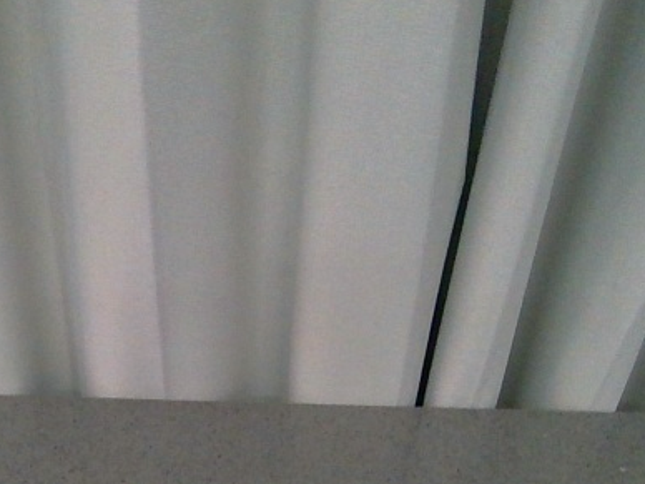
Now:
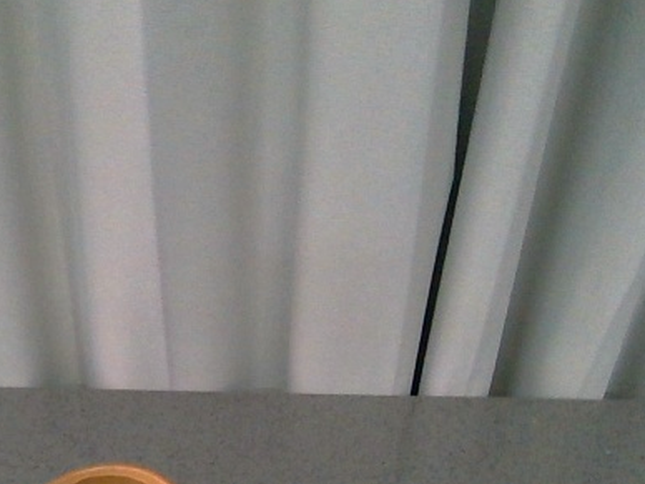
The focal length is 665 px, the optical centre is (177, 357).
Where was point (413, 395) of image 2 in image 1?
[418, 406]
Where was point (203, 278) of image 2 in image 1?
[201, 284]
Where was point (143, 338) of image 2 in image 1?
[138, 345]
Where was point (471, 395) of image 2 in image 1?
[479, 406]
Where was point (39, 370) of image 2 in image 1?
[29, 376]
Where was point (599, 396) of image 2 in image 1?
[612, 409]
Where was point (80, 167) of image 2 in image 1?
[72, 166]
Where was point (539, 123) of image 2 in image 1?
[556, 125]
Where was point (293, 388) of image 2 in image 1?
[294, 398]
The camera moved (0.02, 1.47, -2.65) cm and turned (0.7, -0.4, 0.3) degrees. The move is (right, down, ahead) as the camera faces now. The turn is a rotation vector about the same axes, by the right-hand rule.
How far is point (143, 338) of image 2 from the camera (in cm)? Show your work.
Match in image 1: (138, 345)
Lens distortion: small
With the camera's turn undone = (138, 345) rotated by (-0.7, 0.4, -0.3) degrees = (143, 353)
Disparity in y = 353 - 338 = 15 px
Pixels from centre = 353 - 357 = -4 px
Depth = (focal length * move down - pixels from centre * move ahead) / disparity = (665 * 1.47 - (-4) * (-2.65)) / 15 = (977.55 - 10.6) / 15 = 966.95 / 15 = 64.5 cm
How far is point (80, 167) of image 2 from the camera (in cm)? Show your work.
Match in image 1: (72, 166)
Lens distortion: small
With the camera's turn undone = (72, 166) rotated by (-0.7, 0.4, -0.3) degrees = (76, 176)
Disparity in y = 176 - 167 = 9 px, too small to triangulate
Depth: about 55.4 cm
